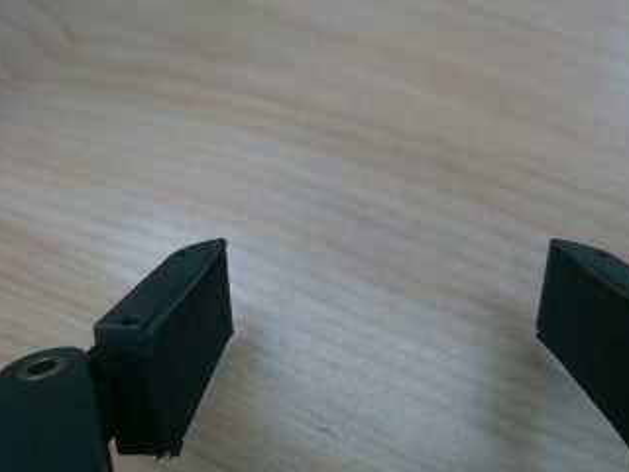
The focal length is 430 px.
Pixel 525,282 — depth in m? -> 0.117
How far from pixel 407,402 is pixel 28,225 in m? -> 0.122
how far away is pixel 18,307 from the camera in this shot
(Unit: m) -> 0.123
what's the real distance pixel 506,290 to pixel 388,75
(Unit: m) -> 0.091
Give me the depth of pixel 339,207. (Unit: m) -> 0.133
need distance pixel 525,282 to pixel 339,207
(Unit: m) -> 0.059
Guess how far pixel 388,75 is from the lens. (Unit: m) -> 0.160
